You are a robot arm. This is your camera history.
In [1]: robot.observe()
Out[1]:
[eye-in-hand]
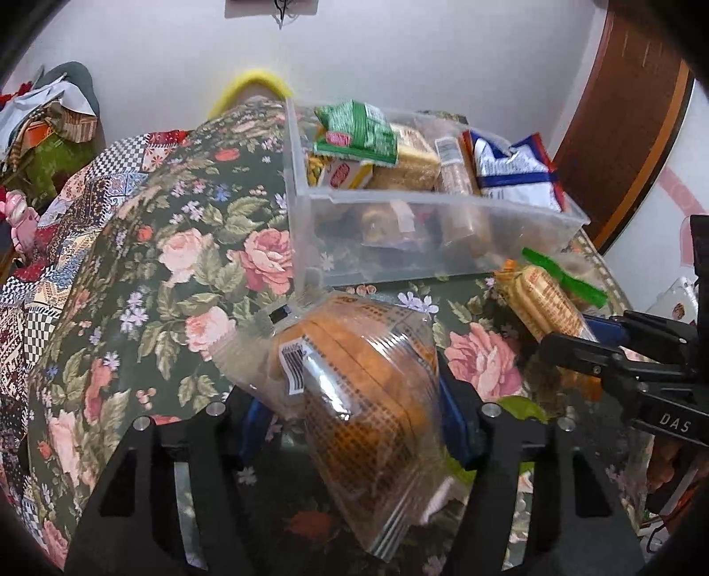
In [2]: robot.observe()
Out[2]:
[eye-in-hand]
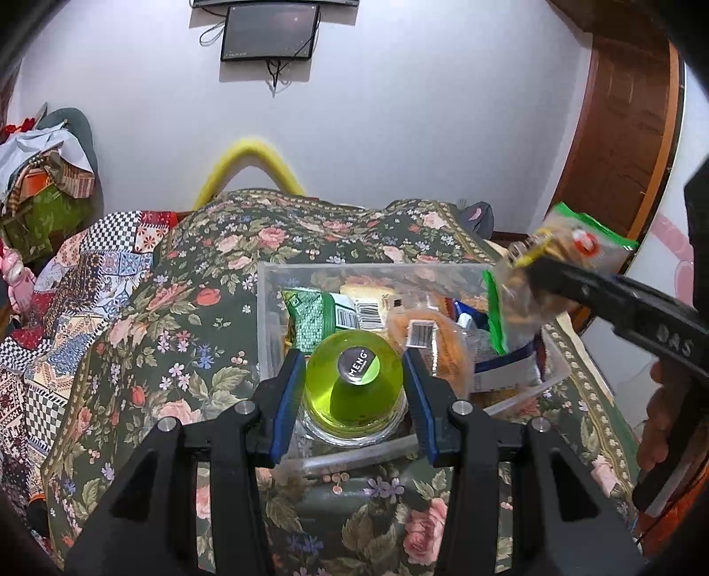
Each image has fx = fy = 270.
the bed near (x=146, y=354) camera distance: 20 centimeters
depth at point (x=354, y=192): 142 centimeters
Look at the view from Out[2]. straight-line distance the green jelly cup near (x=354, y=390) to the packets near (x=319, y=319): 7 centimeters
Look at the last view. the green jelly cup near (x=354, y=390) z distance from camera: 10 centimeters
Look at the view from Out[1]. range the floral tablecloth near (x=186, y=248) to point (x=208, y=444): 16 centimeters
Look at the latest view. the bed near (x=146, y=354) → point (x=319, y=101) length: 125 centimeters
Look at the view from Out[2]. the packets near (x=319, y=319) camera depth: 17 centimeters
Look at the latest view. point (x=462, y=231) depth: 54 centimeters
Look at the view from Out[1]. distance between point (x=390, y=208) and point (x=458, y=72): 160 centimeters
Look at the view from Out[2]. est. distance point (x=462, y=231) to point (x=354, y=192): 99 centimeters
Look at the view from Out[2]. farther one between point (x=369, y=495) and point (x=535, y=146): point (x=535, y=146)
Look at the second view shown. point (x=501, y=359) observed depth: 18 centimeters
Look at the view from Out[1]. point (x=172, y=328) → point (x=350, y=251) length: 12 centimeters
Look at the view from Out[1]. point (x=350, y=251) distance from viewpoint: 14 centimeters
